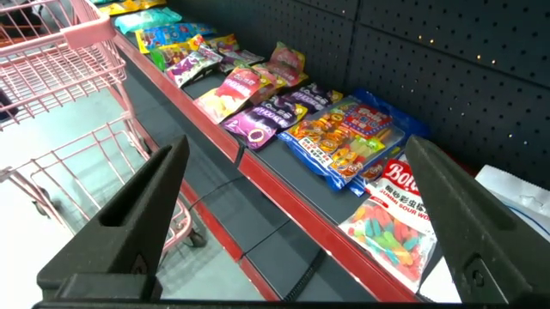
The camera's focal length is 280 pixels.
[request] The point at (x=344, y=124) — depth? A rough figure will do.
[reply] 542 millimeters
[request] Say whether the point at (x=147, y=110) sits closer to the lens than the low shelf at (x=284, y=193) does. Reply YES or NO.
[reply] NO
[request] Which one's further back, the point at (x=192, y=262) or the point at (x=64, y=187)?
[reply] the point at (x=64, y=187)
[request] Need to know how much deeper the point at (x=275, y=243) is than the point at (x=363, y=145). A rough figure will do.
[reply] 340 millimeters
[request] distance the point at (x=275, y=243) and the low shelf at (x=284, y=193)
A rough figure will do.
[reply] 406 millimeters
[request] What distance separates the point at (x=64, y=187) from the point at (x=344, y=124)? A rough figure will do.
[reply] 1183 millimeters
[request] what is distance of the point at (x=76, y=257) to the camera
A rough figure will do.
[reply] 71 millimeters
